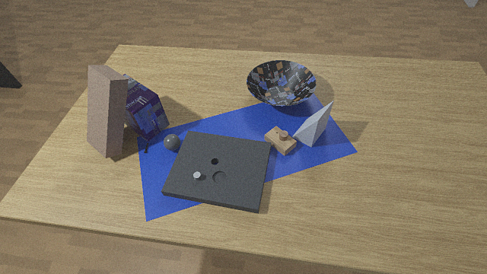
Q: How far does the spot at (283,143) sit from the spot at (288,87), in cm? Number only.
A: 21
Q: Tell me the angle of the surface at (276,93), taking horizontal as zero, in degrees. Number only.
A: 0
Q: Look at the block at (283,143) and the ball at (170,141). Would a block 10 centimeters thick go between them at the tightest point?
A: yes
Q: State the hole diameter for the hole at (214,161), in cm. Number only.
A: 2
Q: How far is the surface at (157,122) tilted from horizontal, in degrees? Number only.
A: 90
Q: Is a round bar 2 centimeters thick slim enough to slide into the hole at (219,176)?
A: yes
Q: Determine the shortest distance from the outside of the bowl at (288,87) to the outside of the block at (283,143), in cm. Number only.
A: 5
